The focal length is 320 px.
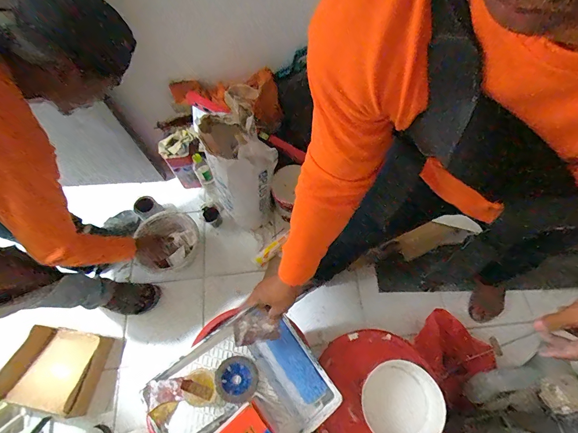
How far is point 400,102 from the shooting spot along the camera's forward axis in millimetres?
281

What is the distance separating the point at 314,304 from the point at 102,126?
37.62 inches

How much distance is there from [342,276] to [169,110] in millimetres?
917

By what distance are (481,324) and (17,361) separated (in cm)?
155.1

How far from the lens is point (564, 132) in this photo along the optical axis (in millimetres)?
232

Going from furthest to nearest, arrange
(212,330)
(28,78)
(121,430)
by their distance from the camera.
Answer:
(121,430), (212,330), (28,78)

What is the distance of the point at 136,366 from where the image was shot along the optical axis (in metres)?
1.152

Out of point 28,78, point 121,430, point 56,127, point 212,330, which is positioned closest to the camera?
point 28,78

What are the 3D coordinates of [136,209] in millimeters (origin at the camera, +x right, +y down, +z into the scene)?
(-628, -28, 1327)

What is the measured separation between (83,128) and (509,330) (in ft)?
5.076

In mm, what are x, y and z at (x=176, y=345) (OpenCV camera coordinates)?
(-415, 473, 1186)

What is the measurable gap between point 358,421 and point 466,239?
74.1 centimetres

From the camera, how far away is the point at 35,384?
107.1cm

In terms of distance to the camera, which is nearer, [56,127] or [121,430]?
[56,127]

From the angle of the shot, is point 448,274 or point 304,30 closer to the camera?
point 304,30

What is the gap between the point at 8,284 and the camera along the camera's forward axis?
2.754ft

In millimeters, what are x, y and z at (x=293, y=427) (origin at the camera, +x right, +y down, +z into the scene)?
(10, 462, 707)

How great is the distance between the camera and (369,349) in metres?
0.802

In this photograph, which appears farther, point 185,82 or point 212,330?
point 185,82

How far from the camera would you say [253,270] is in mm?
1301

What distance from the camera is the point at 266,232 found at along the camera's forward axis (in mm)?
1321

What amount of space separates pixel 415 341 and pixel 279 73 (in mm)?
1007

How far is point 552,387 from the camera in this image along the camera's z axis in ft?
1.903
